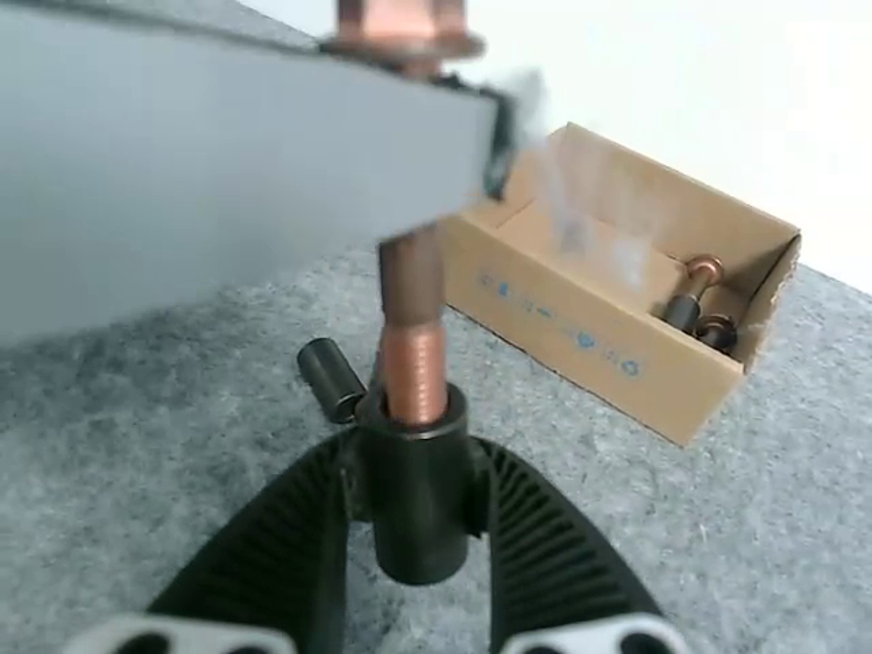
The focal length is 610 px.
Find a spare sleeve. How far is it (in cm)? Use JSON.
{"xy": [329, 372], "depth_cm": 24.7}
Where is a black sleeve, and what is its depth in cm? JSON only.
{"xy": [412, 497], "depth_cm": 10.9}
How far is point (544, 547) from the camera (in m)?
0.093
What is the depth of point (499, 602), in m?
0.083
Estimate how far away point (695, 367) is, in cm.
24.7
